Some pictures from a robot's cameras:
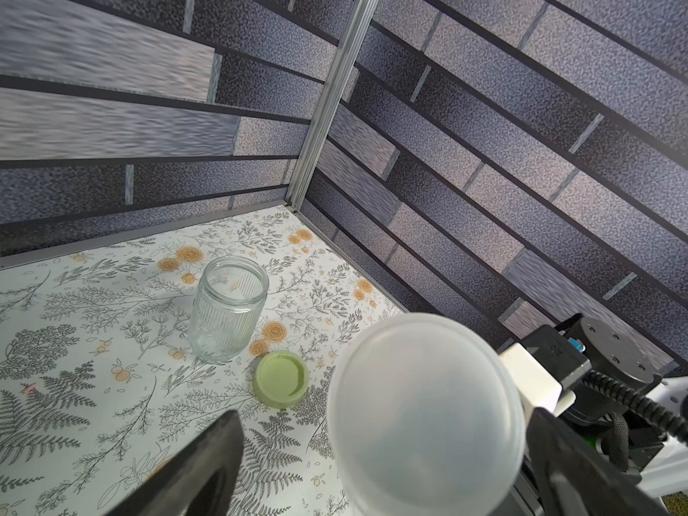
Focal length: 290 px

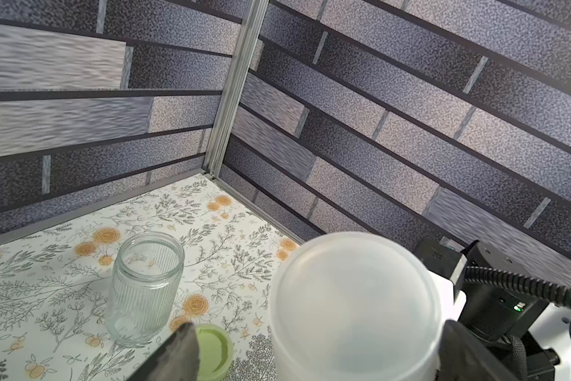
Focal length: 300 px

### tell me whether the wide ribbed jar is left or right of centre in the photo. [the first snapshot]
left

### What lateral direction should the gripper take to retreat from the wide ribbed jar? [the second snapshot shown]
right

